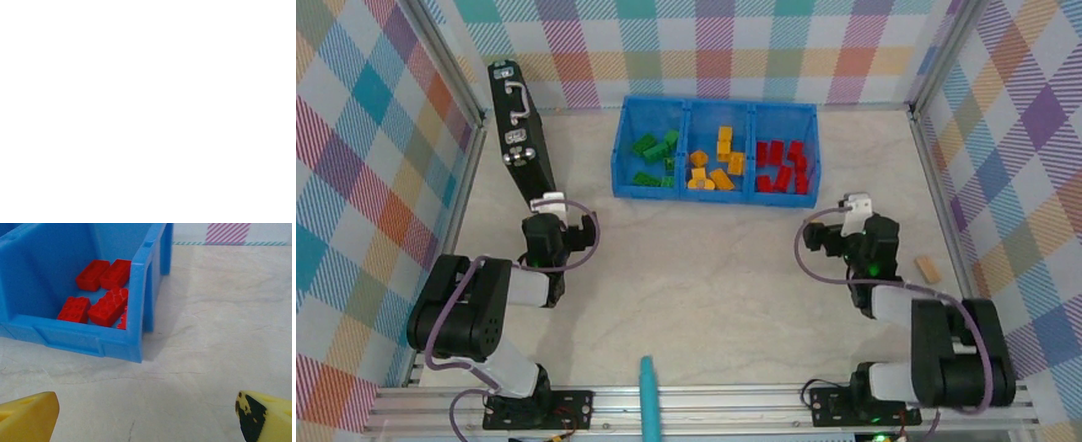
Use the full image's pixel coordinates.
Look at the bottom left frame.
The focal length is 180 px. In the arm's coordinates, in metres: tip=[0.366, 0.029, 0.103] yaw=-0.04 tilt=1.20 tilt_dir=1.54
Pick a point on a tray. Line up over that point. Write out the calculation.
Tray: at (69, 339)
Spot straight below the gripper: (150, 439)
Error right in the picture: about -0.079 m
Error up in the picture: about 0.082 m
Picture right, in the arm's axes = (cos(yaw), sin(yaw)) = (cos(-0.04), sin(-0.04)) = (0.999, -0.040)
Picture up, in the arm's axes = (-sin(yaw), cos(yaw)) = (0.040, 0.999)
Move = error right * picture right + error up * picture up = -0.079 * (0.999, -0.040) + 0.082 * (0.040, 0.999) = (-0.076, 0.085) m
New position = tip + move = (0.366, 0.029) + (-0.076, 0.085) = (0.290, 0.114) m
Length of the move = sqrt((-0.076)^2 + 0.085^2) = 0.114 m
Lined up already (within 0.02 m)? 0.114 >= 0.02, so no
